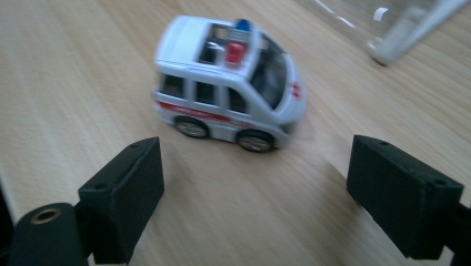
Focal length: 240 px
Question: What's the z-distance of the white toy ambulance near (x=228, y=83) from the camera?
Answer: About 0.083m

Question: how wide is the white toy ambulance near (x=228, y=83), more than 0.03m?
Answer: Yes

